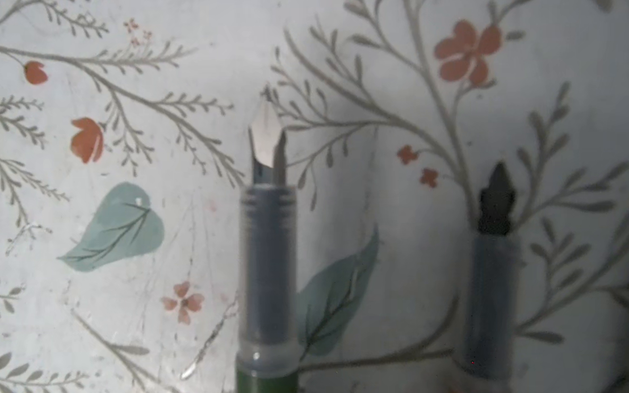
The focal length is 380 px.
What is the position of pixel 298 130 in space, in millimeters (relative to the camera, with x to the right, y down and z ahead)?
(-5, -15, 92)

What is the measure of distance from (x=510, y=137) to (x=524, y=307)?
0.113ft

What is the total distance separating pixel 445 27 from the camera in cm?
8.7

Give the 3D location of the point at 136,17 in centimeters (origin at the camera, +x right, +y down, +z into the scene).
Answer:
(-4.7, -4.3, 9.6)

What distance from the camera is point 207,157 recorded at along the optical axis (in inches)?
3.75

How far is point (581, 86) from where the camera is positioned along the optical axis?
0.085m

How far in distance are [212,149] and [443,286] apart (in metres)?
0.063

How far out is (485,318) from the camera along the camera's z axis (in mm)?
80

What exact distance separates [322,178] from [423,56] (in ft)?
0.108

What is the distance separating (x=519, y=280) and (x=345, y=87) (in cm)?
5.5

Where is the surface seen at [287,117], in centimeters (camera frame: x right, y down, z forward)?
(-0.7, -1.8, 9.2)

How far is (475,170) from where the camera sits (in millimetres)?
88

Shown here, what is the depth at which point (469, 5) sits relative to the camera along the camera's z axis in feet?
0.284

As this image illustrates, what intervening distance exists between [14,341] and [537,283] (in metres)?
0.142

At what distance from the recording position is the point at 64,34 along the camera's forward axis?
0.099m

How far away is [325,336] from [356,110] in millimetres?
51

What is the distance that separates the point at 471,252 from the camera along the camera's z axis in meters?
0.082

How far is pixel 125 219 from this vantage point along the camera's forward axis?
9.9 centimetres
